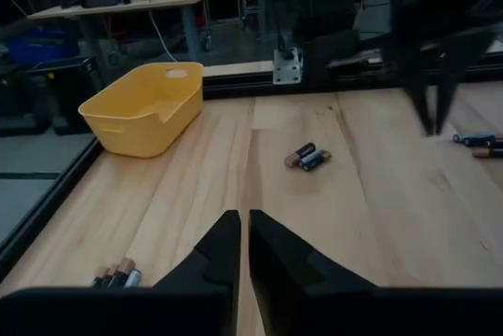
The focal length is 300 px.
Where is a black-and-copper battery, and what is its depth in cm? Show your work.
Location: (291, 161)
Edge pixels: (285, 165), (314, 145)
Size in pixels = sqrt((314 - 285)**2 + (165 - 145)**2) = 35 px
True size ~ 4.6 cm
Depth = focal length * true size / size in pixels = 300 * 4.6 / 35 = 39.4 cm
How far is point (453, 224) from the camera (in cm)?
29.2
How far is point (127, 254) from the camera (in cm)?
32.6
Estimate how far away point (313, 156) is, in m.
0.390
